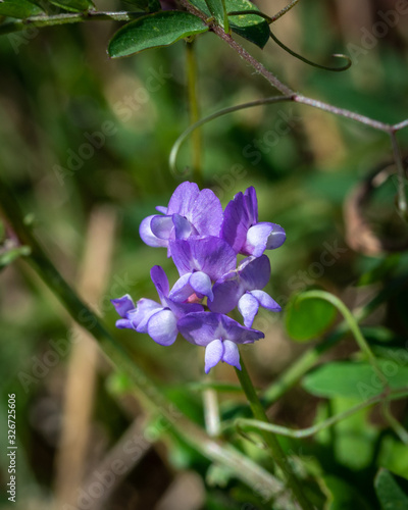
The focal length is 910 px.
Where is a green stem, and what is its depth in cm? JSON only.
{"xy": [194, 110], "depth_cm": 22.4}
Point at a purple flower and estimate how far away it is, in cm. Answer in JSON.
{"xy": [154, 311], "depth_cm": 16.4}
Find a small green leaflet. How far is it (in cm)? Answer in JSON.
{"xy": [154, 32], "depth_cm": 17.1}
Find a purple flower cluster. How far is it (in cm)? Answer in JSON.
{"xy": [206, 273], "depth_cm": 16.0}
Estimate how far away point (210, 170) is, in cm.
33.6
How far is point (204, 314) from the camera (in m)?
0.156
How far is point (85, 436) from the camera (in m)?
0.299
